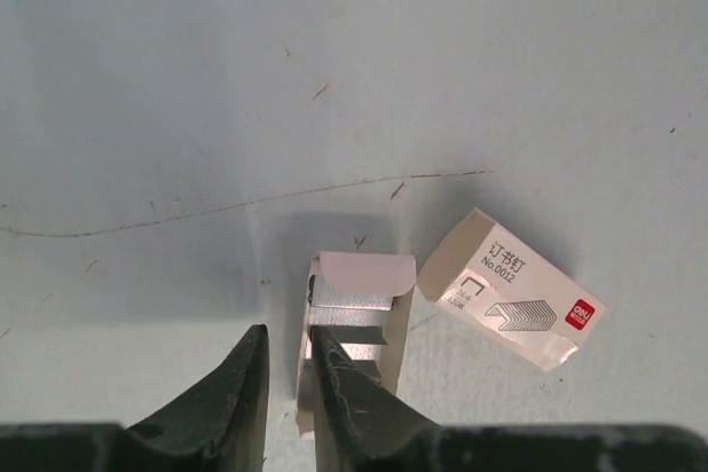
Input: Jaw opening for the small box seen at 488,280? Give it in centimetres.
Output: 2.8
Input: How much length does the small box seen at 488,280 have? Give it in centimetres.
Output: 5.7
